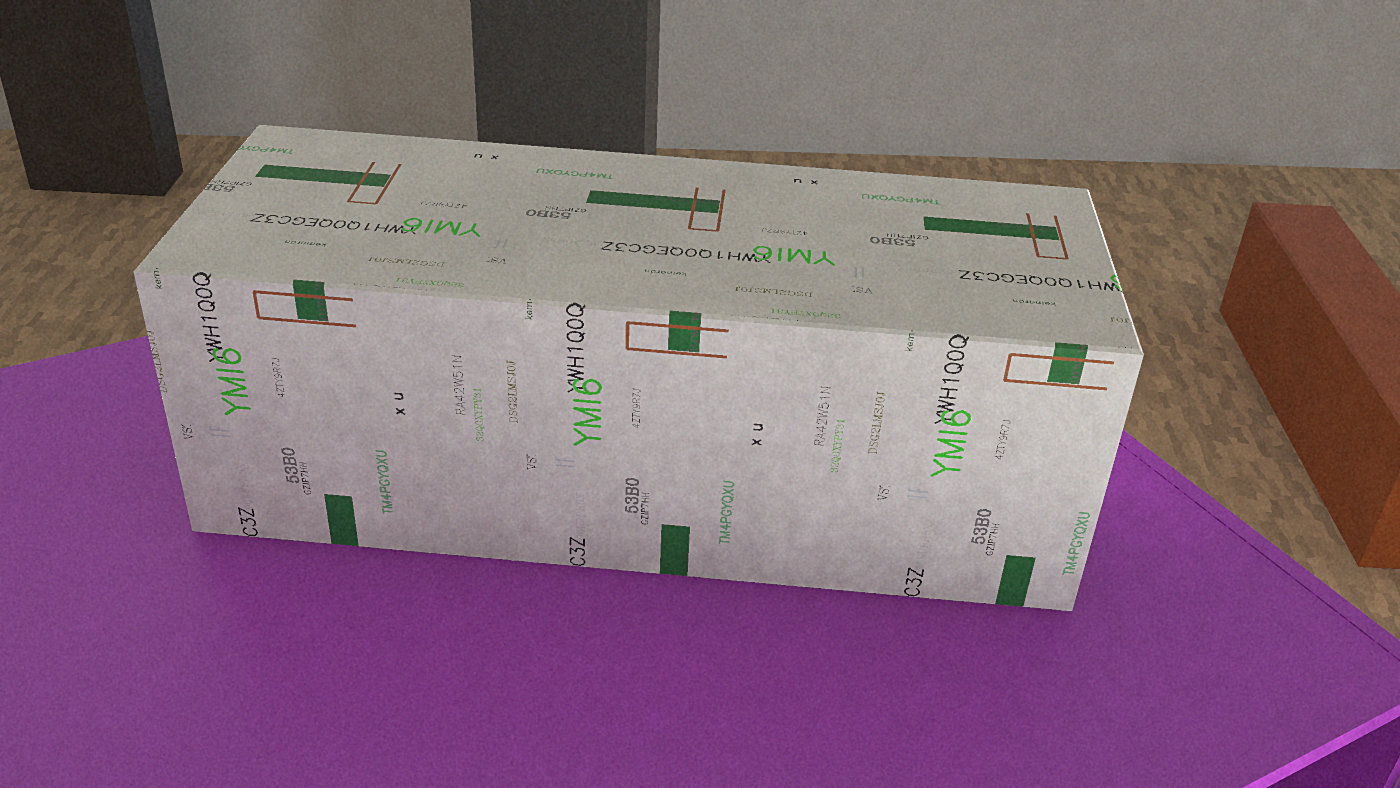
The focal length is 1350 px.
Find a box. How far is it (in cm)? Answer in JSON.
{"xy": [645, 363], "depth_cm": 28.5}
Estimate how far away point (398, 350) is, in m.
0.29
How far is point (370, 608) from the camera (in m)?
0.31
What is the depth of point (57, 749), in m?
0.27
